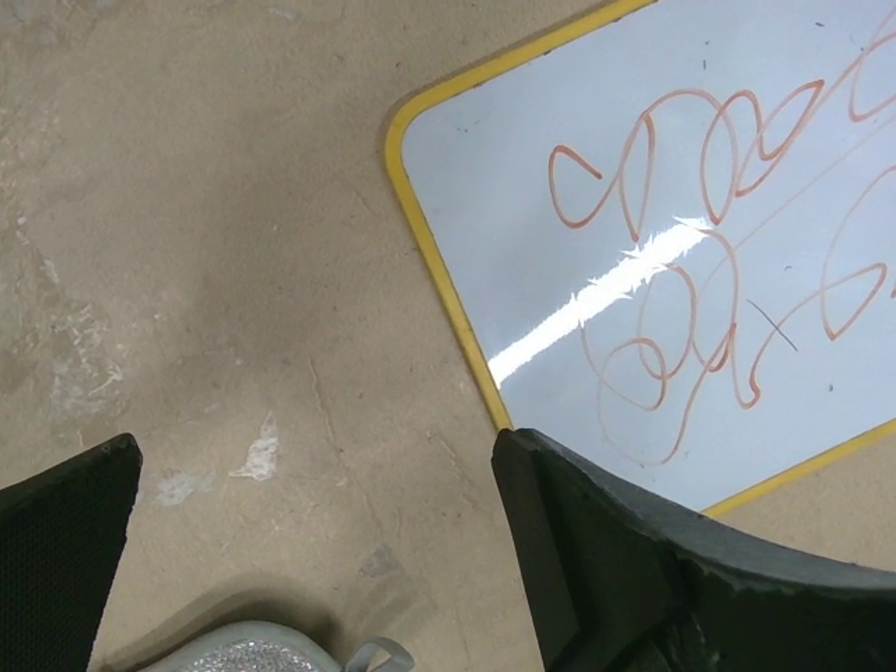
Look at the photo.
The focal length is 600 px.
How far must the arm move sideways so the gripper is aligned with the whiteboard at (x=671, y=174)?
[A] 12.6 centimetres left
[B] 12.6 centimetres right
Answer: [B] 12.6 centimetres right
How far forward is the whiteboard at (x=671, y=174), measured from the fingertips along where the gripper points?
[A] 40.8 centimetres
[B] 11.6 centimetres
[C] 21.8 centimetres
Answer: [B] 11.6 centimetres
